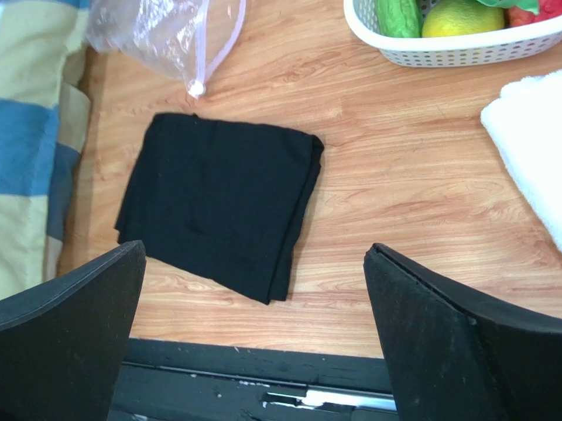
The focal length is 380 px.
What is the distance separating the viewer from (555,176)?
0.338m

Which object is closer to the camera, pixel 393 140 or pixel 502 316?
pixel 502 316

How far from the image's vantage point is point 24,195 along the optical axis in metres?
0.556

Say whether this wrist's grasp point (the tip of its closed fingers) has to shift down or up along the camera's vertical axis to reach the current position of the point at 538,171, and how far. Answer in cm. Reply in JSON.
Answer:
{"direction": "up", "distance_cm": 5.1}

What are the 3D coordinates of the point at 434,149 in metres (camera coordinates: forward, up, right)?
(0.431, 0.067, 0.170)

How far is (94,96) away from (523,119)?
672 mm

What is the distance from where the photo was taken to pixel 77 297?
0.304 ft

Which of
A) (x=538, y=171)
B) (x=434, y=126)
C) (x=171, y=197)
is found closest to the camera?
(x=538, y=171)

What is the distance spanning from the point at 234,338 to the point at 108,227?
29.2 centimetres

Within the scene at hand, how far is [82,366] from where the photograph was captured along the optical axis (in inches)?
3.74

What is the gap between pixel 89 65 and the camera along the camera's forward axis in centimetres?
70.8

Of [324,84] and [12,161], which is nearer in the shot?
[324,84]

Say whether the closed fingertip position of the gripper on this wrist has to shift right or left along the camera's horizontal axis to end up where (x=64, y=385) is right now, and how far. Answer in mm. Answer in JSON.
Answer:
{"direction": "left", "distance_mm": 40}

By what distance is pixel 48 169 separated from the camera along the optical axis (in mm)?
579

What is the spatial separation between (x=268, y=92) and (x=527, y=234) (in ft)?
1.158

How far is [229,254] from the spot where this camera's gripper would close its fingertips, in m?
0.345

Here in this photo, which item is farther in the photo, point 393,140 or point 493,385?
point 393,140

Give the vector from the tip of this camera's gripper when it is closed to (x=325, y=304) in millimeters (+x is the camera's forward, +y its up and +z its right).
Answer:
(295, -93, 62)

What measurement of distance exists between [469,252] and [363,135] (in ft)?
0.579

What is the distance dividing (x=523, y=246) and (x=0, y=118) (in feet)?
2.398

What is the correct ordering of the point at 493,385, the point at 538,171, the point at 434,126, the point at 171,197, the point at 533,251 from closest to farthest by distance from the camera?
the point at 493,385
the point at 538,171
the point at 533,251
the point at 434,126
the point at 171,197

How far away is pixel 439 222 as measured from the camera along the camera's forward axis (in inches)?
16.32

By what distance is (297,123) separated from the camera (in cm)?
50.5

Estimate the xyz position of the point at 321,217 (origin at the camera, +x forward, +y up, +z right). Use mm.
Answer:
(466, -9, 48)

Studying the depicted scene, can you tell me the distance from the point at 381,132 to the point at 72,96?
20.89 inches

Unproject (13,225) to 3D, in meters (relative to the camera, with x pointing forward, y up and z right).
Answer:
(0.538, -0.024, -0.405)

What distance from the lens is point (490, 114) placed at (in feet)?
1.230
